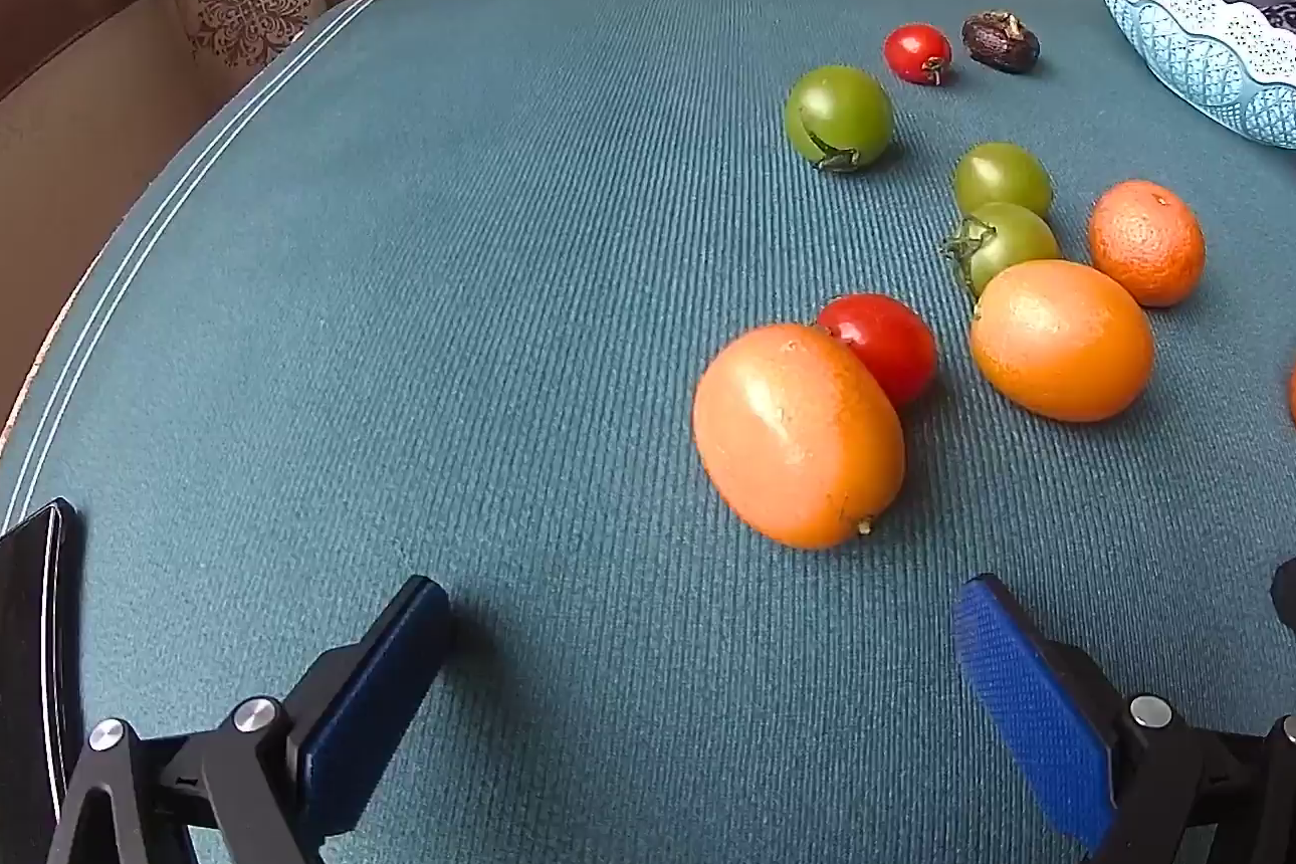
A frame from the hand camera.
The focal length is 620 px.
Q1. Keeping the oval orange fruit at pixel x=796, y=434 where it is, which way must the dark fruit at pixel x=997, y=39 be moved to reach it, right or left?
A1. Left

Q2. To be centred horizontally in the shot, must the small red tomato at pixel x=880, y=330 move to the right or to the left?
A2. Left

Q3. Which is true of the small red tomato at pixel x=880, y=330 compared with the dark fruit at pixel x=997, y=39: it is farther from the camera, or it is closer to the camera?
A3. Closer

